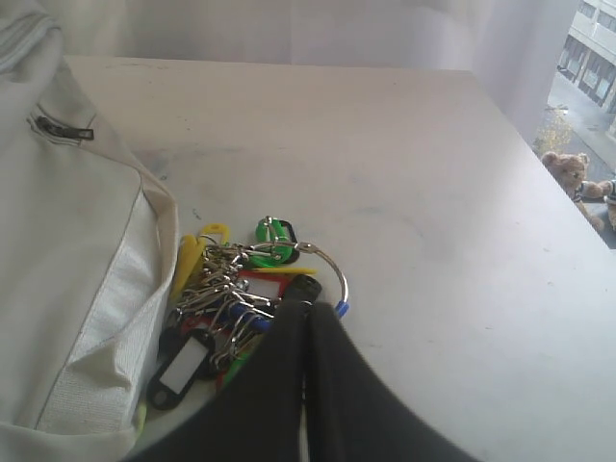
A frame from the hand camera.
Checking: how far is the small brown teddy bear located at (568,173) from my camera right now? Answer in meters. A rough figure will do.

1.42 meters

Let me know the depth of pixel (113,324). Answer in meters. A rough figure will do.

0.27 meters

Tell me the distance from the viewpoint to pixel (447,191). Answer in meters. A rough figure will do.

0.45 meters

